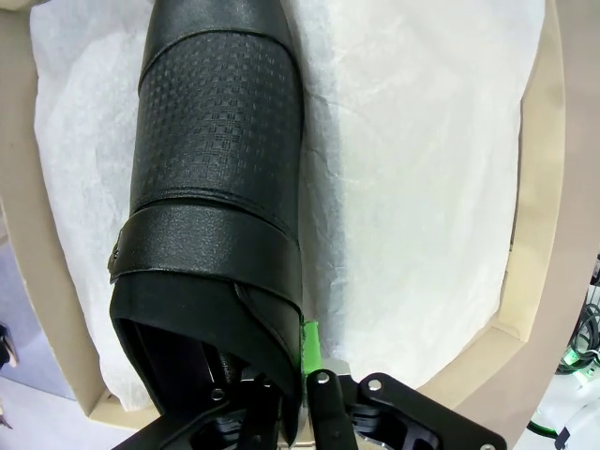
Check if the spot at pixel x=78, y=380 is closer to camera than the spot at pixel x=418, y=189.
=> Nope.
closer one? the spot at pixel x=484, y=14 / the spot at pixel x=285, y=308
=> The spot at pixel x=285, y=308 is closer.
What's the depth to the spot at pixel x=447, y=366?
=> It's 0.273 metres away.
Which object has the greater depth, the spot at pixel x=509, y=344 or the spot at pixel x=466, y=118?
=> The spot at pixel x=509, y=344 is more distant.
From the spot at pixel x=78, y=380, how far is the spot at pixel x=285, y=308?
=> My estimate is 0.244 metres.
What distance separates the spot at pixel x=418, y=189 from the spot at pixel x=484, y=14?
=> Roughly 0.132 metres.
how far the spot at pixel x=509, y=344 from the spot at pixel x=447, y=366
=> The distance is about 0.084 metres.
